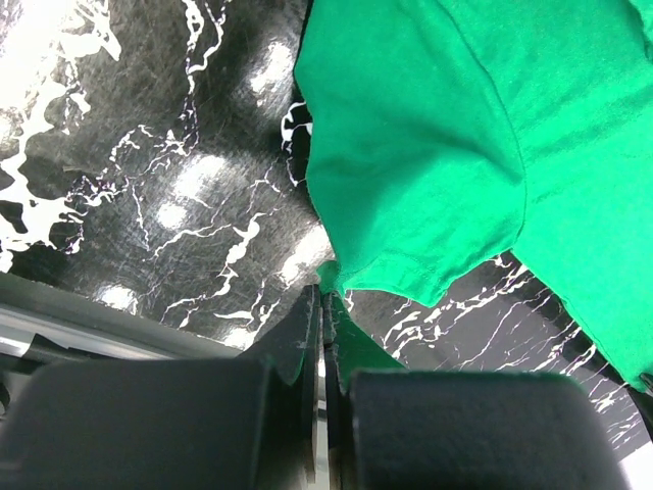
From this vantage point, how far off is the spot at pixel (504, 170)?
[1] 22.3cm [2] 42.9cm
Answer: 1
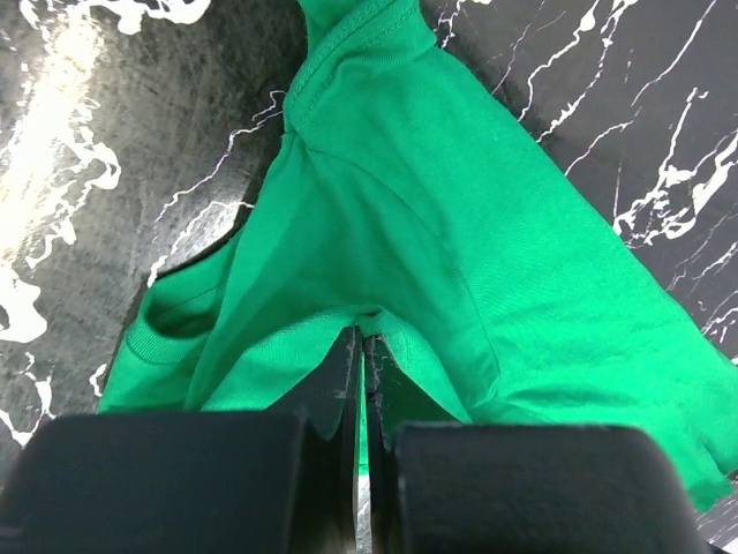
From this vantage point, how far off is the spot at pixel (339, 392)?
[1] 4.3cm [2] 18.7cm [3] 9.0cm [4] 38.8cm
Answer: 3
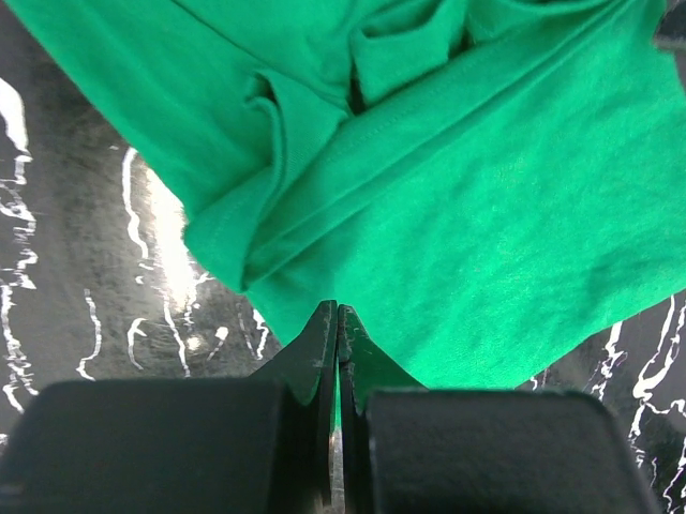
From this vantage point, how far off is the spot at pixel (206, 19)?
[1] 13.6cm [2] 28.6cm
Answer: 1
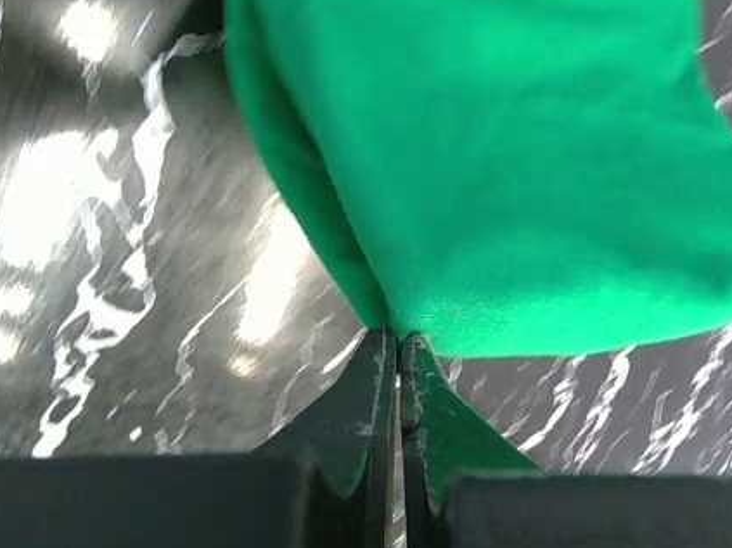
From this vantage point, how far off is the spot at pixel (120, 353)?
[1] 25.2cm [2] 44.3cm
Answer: 1
